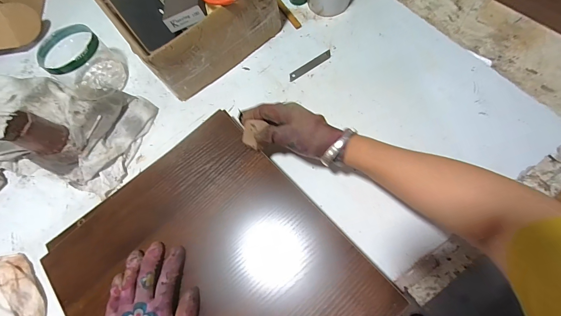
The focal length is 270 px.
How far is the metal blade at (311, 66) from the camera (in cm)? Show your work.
Opposite edges: (289, 78), (330, 52)
Real span ≈ 9.2 cm
Span in pixels = sqrt((330 - 289)^2 + (78 - 52)^2) = 49 px
Distance = focal length * real span / span in pixels = 270 * 9.2 / 49 = 50.7 cm
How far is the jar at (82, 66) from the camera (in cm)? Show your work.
Opposite edges: (48, 35), (121, 90)
Real span ≈ 17.2 cm
Span in pixels = sqrt((121 - 48)^2 + (90 - 35)^2) = 91 px
Distance = focal length * real span / span in pixels = 270 * 17.2 / 91 = 51.0 cm
